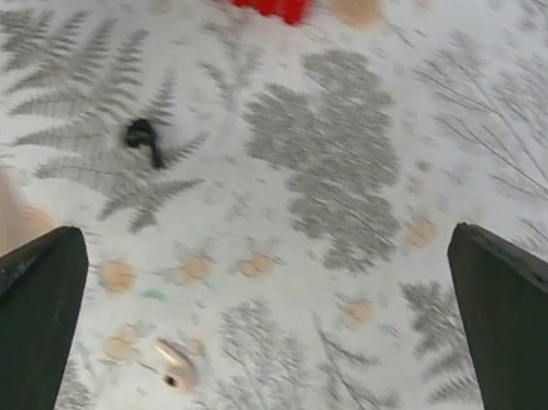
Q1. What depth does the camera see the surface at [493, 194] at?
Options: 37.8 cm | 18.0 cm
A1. 37.8 cm

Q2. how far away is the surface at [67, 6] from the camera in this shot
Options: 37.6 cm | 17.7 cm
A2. 37.6 cm

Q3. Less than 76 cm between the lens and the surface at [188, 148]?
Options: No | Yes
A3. Yes

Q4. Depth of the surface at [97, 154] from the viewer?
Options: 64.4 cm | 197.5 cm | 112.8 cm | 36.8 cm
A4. 36.8 cm

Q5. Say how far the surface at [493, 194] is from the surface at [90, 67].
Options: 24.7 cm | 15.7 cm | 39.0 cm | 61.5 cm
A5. 24.7 cm

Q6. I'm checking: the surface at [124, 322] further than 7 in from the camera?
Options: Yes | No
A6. Yes

